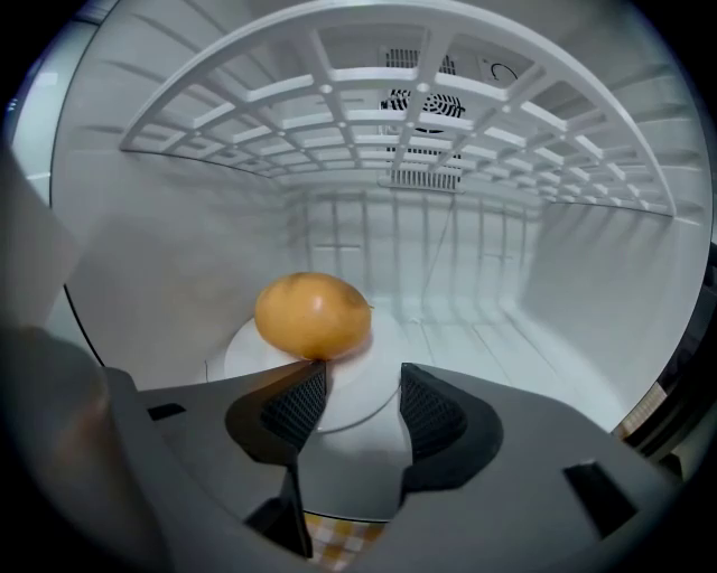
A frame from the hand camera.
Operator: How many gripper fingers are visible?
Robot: There are two gripper fingers.
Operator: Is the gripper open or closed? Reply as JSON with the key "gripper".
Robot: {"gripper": "open"}
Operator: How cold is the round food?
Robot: Can't tell from a photo.
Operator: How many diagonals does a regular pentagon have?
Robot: A regular pentagon has five diagonals.
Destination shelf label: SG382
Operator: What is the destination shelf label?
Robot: It's SG382.
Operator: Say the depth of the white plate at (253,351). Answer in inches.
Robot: 4.7 inches
